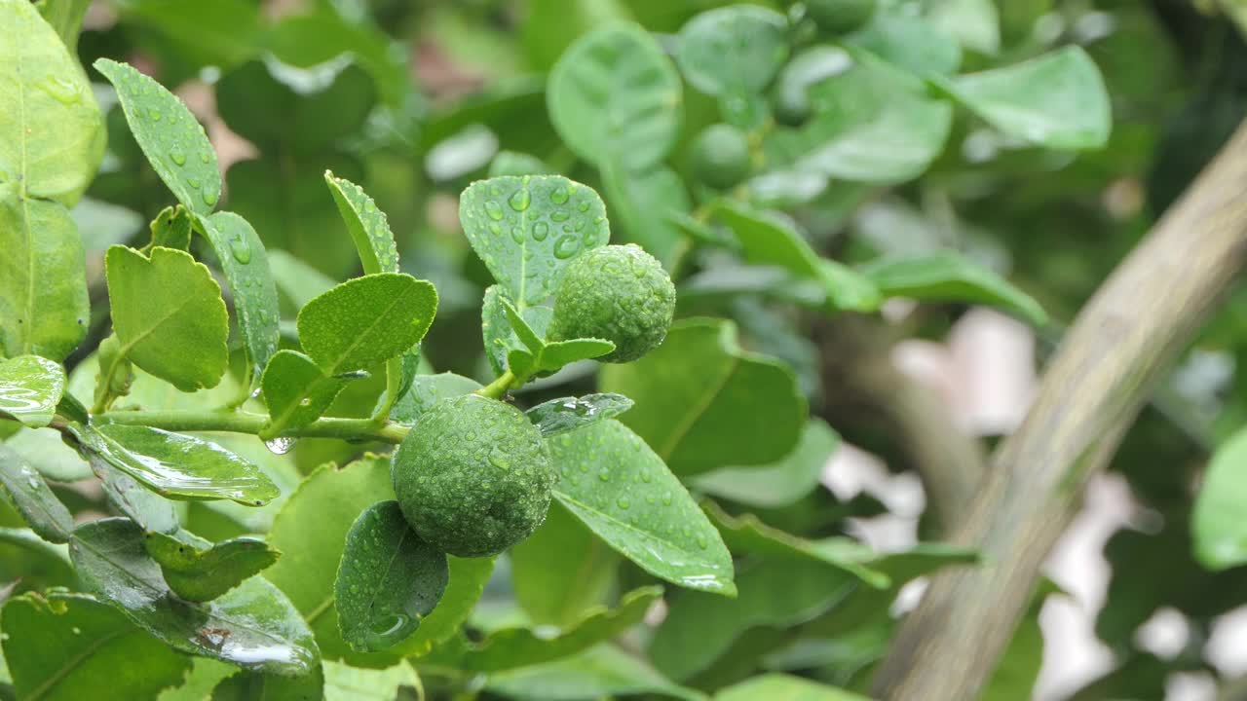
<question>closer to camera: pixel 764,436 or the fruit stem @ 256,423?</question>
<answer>The fruit stem @ 256,423</answer>
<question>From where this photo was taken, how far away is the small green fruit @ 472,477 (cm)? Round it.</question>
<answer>~45cm</answer>
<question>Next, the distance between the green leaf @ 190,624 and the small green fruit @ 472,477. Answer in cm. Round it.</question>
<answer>~9cm</answer>
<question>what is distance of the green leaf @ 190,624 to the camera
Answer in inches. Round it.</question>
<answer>~19in</answer>
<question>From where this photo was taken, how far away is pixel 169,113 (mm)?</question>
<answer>~491mm</answer>
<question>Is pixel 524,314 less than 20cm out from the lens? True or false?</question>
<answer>False</answer>
